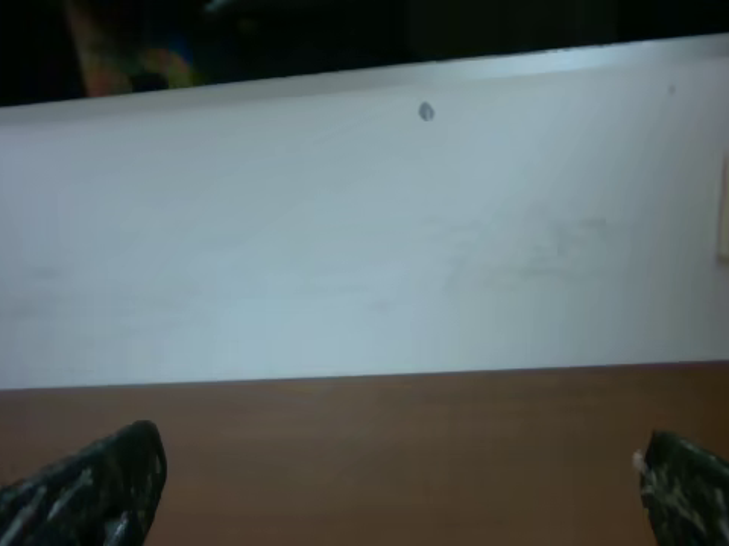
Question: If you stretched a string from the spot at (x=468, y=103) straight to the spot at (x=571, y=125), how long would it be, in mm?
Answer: 122 mm

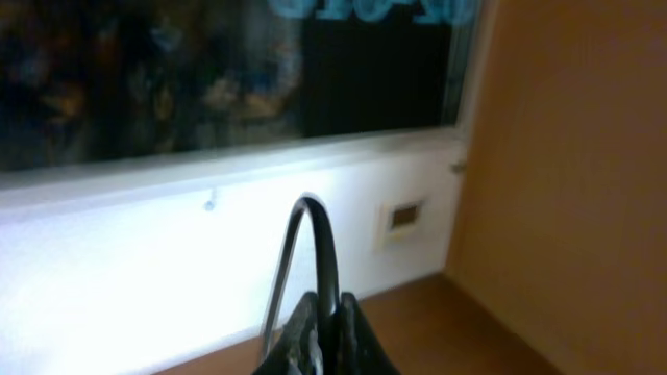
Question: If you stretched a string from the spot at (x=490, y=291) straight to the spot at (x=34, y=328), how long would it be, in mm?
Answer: 882 mm

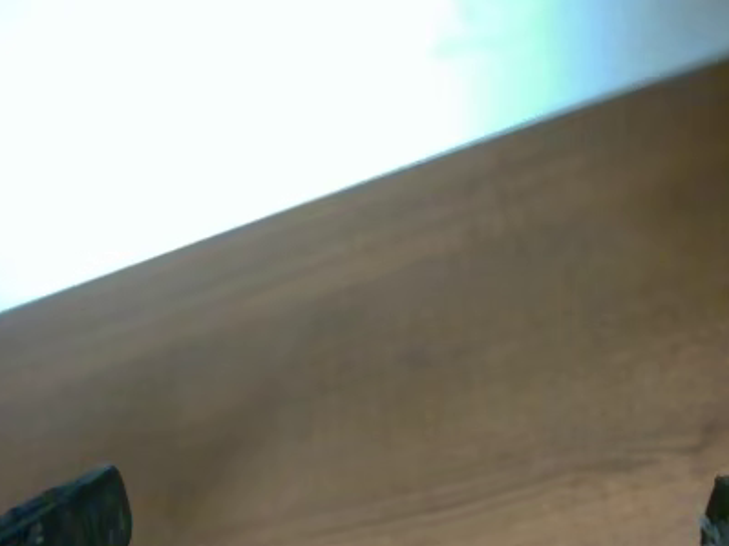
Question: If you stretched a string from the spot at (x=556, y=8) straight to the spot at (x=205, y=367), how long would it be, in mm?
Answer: 530 mm

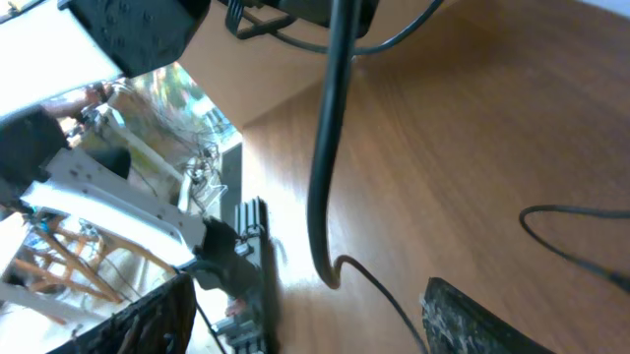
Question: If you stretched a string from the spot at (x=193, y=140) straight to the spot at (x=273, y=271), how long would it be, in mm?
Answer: 2393 mm

